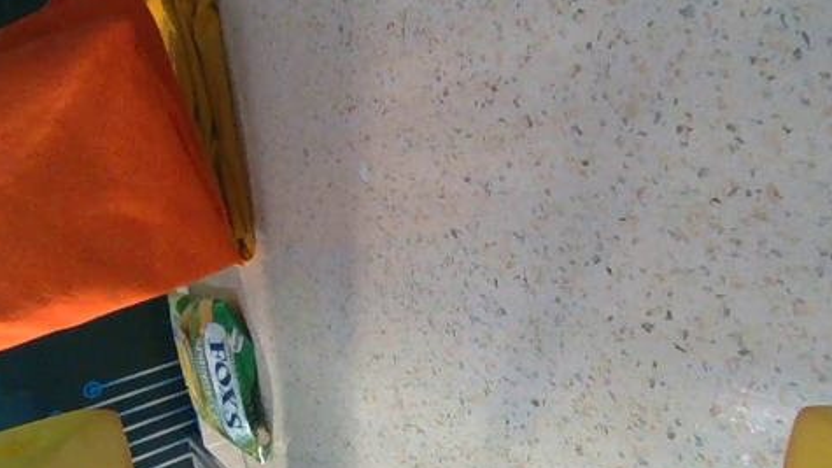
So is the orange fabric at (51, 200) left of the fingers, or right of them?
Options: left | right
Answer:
left
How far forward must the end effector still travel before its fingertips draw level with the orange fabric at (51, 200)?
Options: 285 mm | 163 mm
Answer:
285 mm
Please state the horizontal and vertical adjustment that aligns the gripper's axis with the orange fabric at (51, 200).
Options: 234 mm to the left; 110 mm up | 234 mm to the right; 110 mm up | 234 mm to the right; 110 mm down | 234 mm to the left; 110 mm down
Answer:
234 mm to the left; 110 mm down
